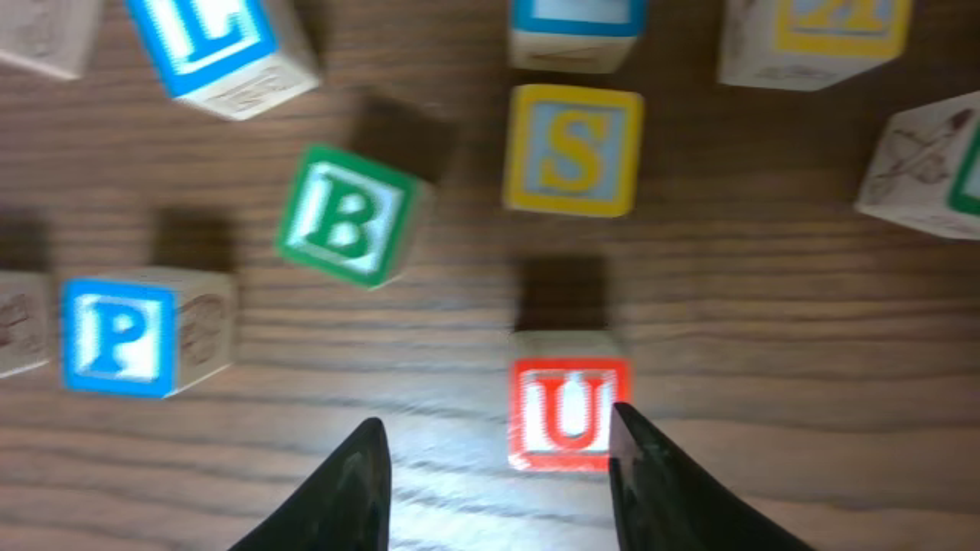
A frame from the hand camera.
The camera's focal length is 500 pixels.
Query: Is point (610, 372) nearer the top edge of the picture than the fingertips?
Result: Yes.
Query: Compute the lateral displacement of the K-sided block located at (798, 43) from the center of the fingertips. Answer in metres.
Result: 0.073m right, more or less.
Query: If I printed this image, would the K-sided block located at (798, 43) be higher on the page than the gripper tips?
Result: Yes.
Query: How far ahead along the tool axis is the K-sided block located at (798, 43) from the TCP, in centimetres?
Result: The K-sided block located at (798, 43) is 5.7cm ahead.
